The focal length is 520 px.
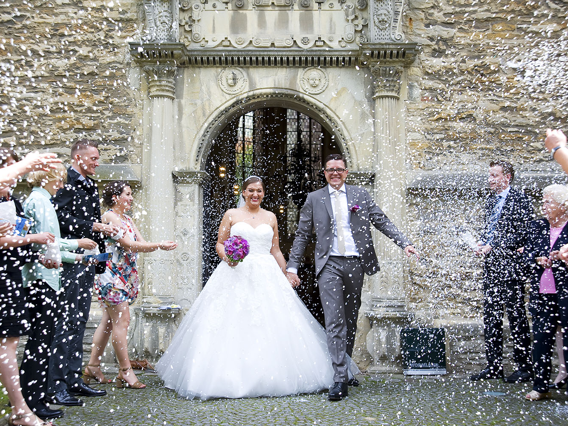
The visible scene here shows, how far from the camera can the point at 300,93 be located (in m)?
6.70

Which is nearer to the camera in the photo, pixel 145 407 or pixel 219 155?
pixel 145 407

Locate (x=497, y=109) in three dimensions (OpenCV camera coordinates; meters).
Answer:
(2.67, -1.30, 6.55)

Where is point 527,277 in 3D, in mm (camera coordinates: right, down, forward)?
(2342, 620, 5038)

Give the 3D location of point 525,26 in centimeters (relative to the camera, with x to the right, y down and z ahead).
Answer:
(302, -233, 655)

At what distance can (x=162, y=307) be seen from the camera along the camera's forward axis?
622 cm

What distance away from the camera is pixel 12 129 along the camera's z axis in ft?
21.7

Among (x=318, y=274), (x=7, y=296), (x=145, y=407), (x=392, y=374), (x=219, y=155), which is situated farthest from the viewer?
(x=219, y=155)

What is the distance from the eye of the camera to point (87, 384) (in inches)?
190

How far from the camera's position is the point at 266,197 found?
37.6 ft

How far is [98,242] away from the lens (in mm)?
4501

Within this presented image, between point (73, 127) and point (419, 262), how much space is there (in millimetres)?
4716

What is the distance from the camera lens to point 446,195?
21.2 ft

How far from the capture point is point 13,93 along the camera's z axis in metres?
6.62

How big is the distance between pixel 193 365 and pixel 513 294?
3.11 metres

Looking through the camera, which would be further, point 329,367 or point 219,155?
point 219,155

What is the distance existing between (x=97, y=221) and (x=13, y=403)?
5.32 ft

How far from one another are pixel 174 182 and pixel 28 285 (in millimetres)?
3211

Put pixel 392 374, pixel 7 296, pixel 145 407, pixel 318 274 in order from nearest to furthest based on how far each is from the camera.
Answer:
pixel 7 296 → pixel 145 407 → pixel 318 274 → pixel 392 374

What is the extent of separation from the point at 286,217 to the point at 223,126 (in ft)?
16.5

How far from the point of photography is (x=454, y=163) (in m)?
6.51

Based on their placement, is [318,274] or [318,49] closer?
[318,274]

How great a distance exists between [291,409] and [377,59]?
173 inches
